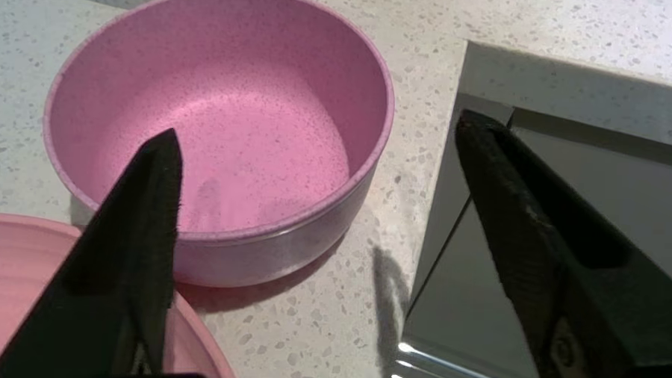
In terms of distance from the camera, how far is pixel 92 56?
0.599 feet

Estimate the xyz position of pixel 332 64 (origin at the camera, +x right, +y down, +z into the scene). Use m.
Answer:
(-0.002, -0.053, 0.206)

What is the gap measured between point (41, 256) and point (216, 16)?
12.1 cm

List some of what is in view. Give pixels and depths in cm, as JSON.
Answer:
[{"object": "pink bowl", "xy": [232, 107], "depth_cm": 22.9}]

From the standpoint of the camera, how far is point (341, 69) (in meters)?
0.202

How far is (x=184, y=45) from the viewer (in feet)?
0.695

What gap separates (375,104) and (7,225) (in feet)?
0.446

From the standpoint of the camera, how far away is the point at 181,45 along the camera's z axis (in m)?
0.211

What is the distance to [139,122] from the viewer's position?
21.1 centimetres

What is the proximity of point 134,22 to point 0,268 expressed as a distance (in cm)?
10.8

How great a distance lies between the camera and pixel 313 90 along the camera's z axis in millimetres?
219

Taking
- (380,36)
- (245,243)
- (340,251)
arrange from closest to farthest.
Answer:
1. (245,243)
2. (340,251)
3. (380,36)

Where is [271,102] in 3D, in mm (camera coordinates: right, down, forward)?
(-31, -41, 228)

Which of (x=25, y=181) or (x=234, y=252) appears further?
(x=25, y=181)

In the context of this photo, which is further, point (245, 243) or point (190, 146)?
point (190, 146)

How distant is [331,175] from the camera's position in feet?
0.680

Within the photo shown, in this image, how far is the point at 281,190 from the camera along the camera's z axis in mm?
205

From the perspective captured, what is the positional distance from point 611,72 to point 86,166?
253mm
